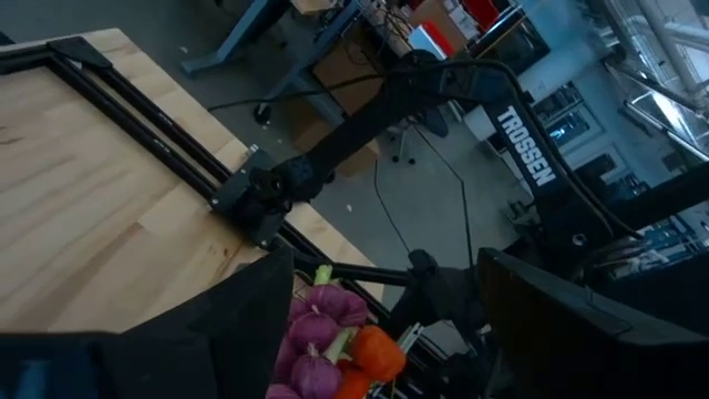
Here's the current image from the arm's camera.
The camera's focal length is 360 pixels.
Operator: How far off is the spot at pixel [184, 23] from whoever took this picture (metres)? Answer in a sentence.
Robot: In camera coordinates, the spot at pixel [184, 23] has a depth of 2.30 metres.
Operator: Does the spot at pixel [513, 222] appear closer to the camera than the spot at pixel [109, 172] in this picture?
Robot: no
Operator: I'd like the distance from the camera to the spot at pixel [235, 224]. Measure in metres. Answer in a sentence.
Robot: The spot at pixel [235, 224] has a depth from the camera of 0.63 metres.
Operator: Nearer to camera: the spot at pixel [164, 33], or the spot at pixel [506, 210]? Answer in a sentence.
Robot: Weighing the spot at pixel [164, 33] against the spot at pixel [506, 210] for camera distance, the nearer is the spot at pixel [164, 33].
Operator: I'd like the distance from the camera to the spot at pixel [131, 194]. Measure in metres. Answer in a sentence.
Robot: The spot at pixel [131, 194] is at a depth of 0.51 metres.
